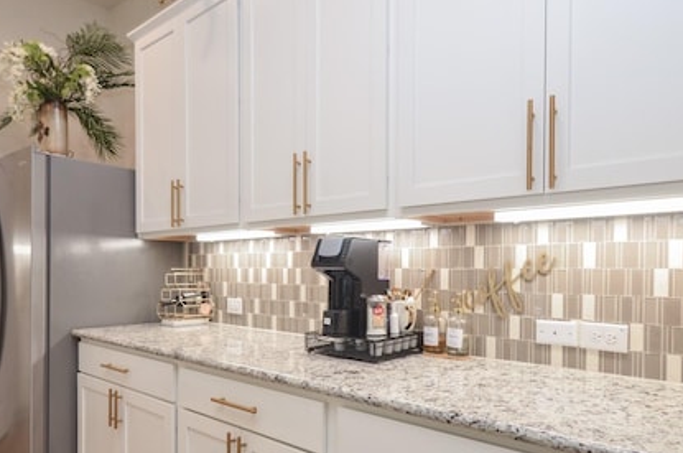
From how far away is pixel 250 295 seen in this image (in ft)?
8.51

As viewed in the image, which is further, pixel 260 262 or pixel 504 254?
pixel 260 262

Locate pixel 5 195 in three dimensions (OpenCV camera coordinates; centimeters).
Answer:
(-176, -16, 265)

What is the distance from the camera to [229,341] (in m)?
2.10

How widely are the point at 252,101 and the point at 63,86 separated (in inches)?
54.0

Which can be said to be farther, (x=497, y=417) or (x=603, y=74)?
(x=603, y=74)

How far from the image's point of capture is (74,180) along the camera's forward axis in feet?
8.30

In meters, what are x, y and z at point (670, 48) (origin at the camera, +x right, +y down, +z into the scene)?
(0.74, -0.40, 1.16)

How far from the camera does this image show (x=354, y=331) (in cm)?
173

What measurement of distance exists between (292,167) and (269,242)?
68cm

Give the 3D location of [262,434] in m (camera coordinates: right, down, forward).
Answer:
(-0.24, 0.63, 1.50)

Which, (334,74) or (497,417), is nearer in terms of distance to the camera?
(497,417)

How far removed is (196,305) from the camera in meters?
2.67

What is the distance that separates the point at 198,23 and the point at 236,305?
138cm

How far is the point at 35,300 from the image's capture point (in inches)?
92.8

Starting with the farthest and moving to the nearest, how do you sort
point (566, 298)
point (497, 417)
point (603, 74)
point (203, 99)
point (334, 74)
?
point (203, 99) → point (334, 74) → point (566, 298) → point (603, 74) → point (497, 417)

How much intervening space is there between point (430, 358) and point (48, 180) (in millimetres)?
1984

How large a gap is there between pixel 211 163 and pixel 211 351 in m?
0.89

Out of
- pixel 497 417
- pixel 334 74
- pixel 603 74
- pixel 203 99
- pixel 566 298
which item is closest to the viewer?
pixel 497 417

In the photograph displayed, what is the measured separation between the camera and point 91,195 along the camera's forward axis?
102 inches

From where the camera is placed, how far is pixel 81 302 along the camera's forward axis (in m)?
2.51

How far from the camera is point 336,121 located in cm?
180

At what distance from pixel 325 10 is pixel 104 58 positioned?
1883 mm
